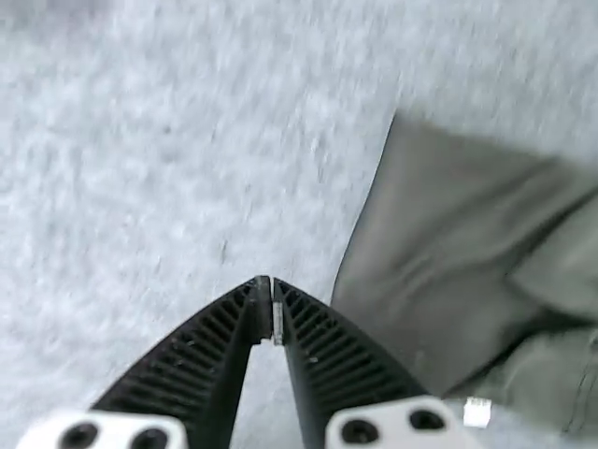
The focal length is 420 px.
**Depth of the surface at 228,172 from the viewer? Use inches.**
8.6

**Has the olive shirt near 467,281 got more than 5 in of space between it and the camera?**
yes

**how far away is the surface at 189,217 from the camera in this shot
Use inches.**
8.9

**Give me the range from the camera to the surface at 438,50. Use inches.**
8.0

